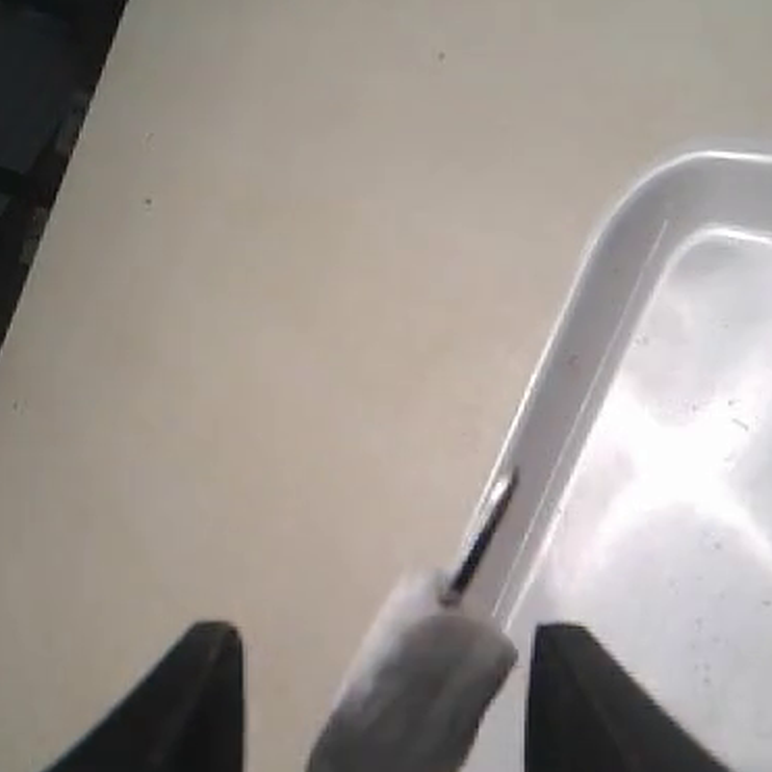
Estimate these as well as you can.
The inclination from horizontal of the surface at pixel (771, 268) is 1°.
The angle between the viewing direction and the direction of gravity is 59°.
